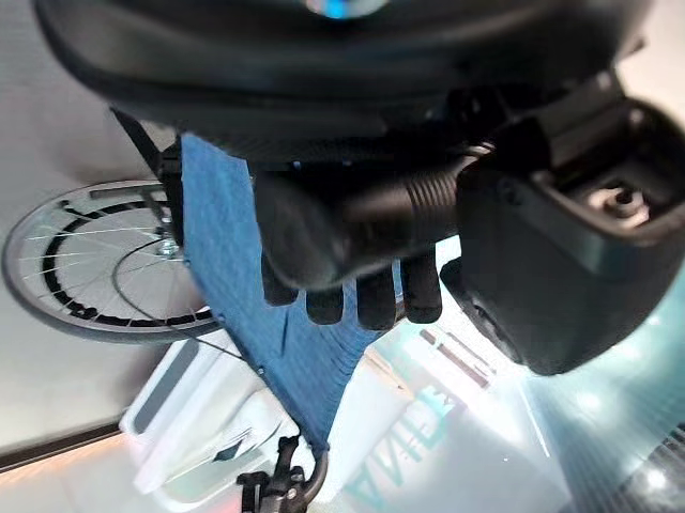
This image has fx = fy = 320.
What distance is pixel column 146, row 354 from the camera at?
It's about 1036 mm away.
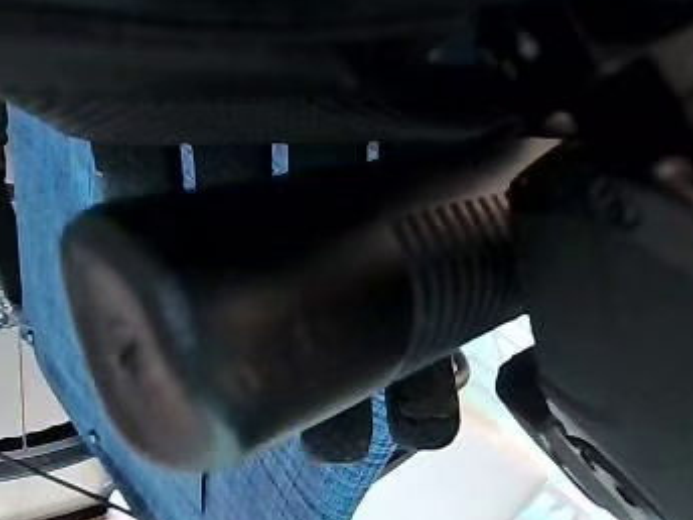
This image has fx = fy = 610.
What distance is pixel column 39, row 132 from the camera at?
It's about 279 mm away.
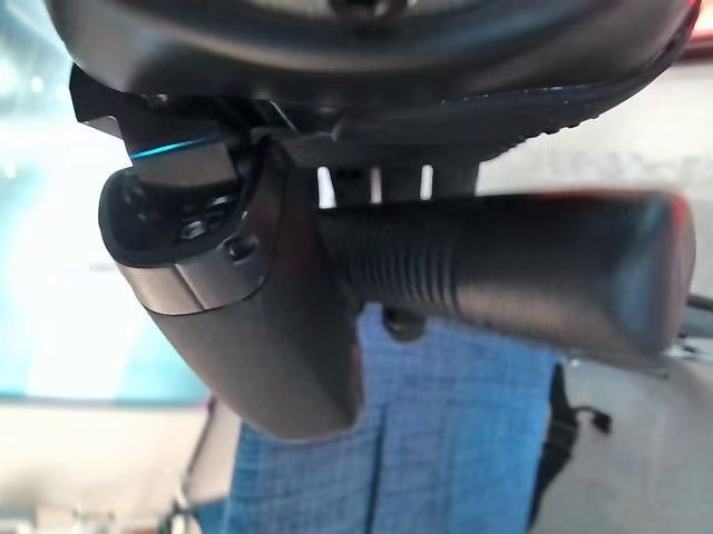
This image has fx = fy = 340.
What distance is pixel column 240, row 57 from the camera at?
It's about 47 mm away.
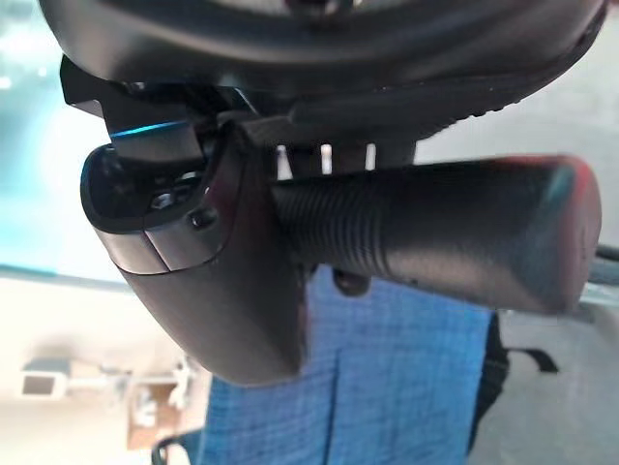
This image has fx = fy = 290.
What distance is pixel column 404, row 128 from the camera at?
It's about 68 mm away.
